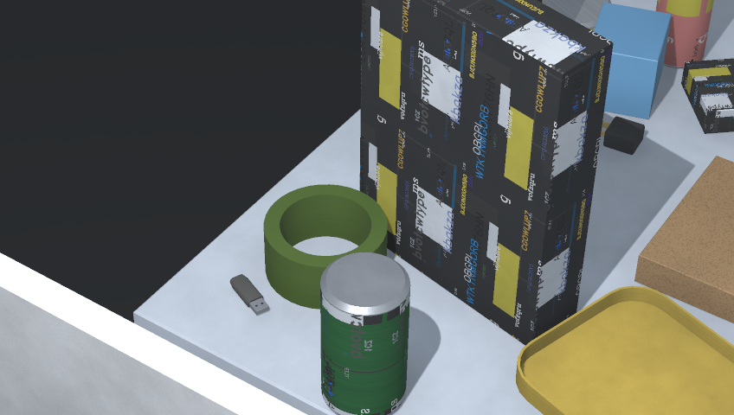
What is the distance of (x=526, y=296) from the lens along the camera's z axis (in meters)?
1.280

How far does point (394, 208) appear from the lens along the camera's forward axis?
4.463 feet

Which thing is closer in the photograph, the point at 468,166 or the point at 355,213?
the point at 468,166

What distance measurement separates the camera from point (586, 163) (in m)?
1.219

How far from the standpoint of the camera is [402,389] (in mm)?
1249

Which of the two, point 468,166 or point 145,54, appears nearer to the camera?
point 468,166

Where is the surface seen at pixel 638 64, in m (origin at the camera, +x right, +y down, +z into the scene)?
(0.249, -0.131, 1.499)

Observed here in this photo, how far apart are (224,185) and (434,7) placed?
4.281 ft

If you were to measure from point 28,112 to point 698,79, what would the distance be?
1358 mm

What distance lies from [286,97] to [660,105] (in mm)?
1159

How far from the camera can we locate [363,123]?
1.335 m

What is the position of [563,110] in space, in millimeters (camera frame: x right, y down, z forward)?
(138, -69, 1153)

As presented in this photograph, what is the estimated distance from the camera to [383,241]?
133.4 centimetres

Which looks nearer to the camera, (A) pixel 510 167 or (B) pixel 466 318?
(A) pixel 510 167

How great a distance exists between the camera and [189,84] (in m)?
2.658

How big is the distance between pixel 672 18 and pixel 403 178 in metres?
0.382

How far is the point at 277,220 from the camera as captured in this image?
135.1 cm
